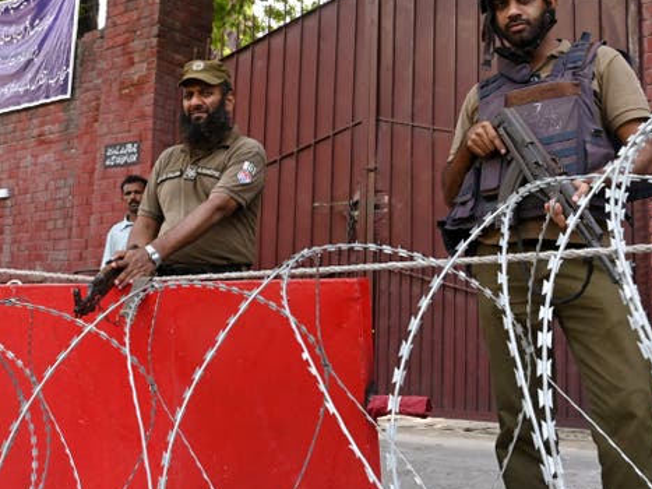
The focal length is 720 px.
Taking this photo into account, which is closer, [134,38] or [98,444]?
[98,444]

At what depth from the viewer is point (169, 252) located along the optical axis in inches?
92.1

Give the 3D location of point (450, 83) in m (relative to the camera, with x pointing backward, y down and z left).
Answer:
(-4.96, -1.10, -0.85)

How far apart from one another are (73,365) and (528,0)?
71.5 inches

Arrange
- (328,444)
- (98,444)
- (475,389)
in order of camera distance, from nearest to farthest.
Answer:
1. (328,444)
2. (98,444)
3. (475,389)

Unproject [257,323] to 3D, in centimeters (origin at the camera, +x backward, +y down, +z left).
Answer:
(-203, 22, 19)

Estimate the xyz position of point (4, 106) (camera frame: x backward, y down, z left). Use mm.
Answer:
(-6903, -1323, 3093)

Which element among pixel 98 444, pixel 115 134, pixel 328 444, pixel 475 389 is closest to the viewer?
pixel 328 444

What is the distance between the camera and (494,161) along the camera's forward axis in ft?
6.66

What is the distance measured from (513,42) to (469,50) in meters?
3.03

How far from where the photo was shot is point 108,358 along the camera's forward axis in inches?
90.6

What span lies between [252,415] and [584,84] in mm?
1278

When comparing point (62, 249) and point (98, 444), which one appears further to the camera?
point (62, 249)

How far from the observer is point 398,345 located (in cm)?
499

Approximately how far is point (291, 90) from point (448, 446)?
2.88 metres

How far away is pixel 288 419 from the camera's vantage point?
1973mm

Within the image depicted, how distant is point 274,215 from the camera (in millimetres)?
5504

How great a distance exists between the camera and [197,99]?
109 inches

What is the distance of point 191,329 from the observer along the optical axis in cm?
211

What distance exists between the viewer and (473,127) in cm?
203

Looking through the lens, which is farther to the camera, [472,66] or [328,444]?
[472,66]

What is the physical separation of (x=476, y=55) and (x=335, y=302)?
136 inches

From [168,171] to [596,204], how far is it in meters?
1.69
